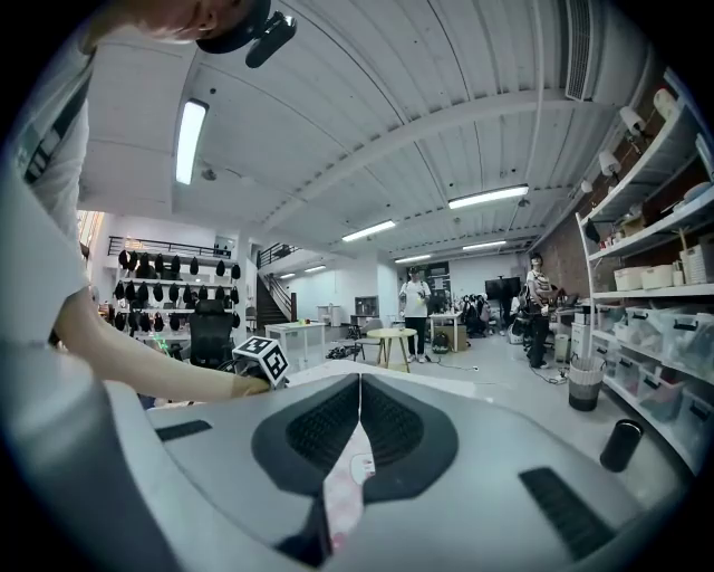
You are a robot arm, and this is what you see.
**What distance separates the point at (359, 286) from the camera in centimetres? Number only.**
531

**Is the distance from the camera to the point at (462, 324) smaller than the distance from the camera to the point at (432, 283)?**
Yes

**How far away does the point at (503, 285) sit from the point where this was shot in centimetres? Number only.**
469

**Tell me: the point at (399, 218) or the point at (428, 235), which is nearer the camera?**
point at (399, 218)

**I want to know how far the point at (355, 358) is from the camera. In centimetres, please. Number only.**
301

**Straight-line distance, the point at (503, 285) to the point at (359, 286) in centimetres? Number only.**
490

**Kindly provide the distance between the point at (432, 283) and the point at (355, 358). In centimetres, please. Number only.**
396

